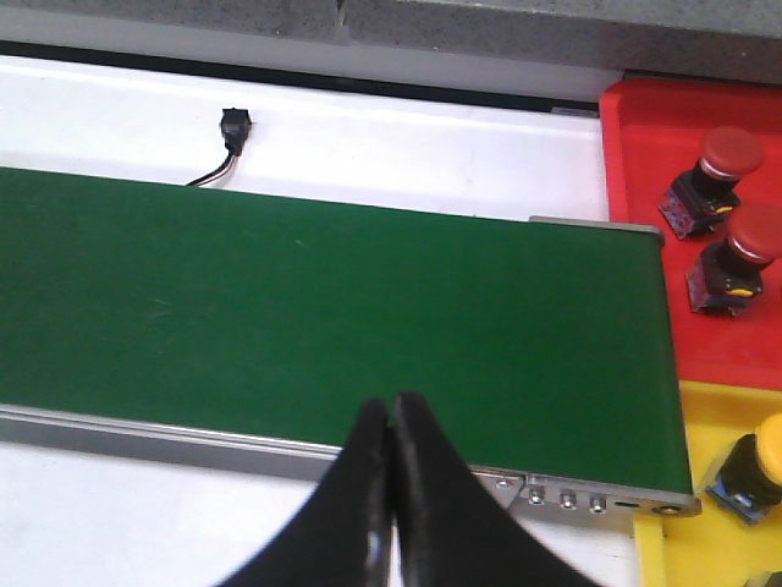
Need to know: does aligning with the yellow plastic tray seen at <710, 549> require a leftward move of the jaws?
No
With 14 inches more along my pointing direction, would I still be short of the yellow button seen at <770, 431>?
No
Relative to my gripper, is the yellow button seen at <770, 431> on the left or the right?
From what I can see, right.
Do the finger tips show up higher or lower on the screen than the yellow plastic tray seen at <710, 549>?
The finger tips are higher in the frame.
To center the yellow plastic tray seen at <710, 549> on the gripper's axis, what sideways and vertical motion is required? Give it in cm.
Go 16.9 centimeters right and 17.9 centimeters down.
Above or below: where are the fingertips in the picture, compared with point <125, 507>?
The fingertips appear above point <125, 507> in the picture.
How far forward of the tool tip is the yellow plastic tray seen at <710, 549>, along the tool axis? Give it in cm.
Approx. 15.7 centimeters.
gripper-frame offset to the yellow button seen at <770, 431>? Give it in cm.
Move 17.7 centimeters right, 9.7 centimeters down and 14.6 centimeters forward.
